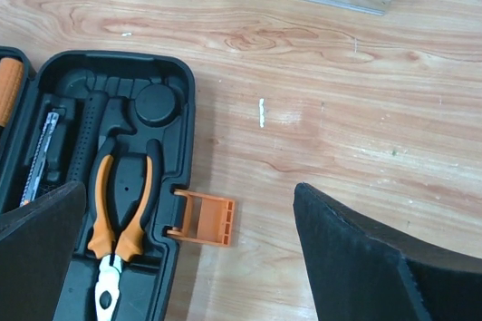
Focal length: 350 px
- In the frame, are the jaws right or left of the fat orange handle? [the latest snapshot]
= right
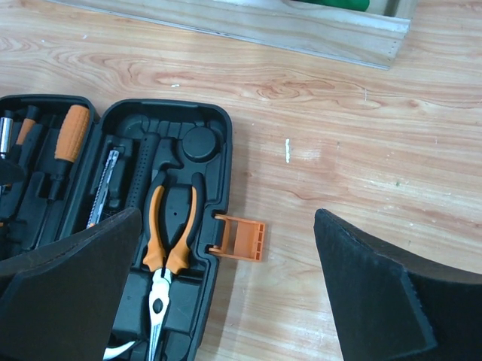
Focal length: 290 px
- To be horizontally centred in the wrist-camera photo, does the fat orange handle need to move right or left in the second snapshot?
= right
